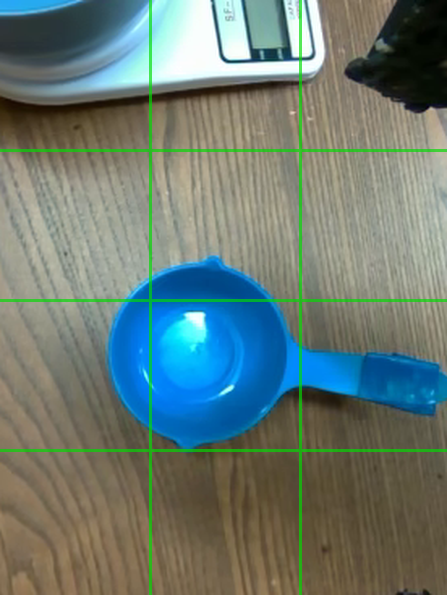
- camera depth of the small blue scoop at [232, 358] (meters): 0.297
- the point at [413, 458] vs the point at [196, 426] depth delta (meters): 0.045
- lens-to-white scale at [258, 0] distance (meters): 0.303
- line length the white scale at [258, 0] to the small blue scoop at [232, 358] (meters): 0.198
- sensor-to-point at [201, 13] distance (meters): 0.295
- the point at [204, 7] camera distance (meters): 0.296
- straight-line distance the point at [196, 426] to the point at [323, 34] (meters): 0.239
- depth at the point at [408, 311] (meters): 0.314
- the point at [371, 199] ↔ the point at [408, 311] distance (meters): 0.069
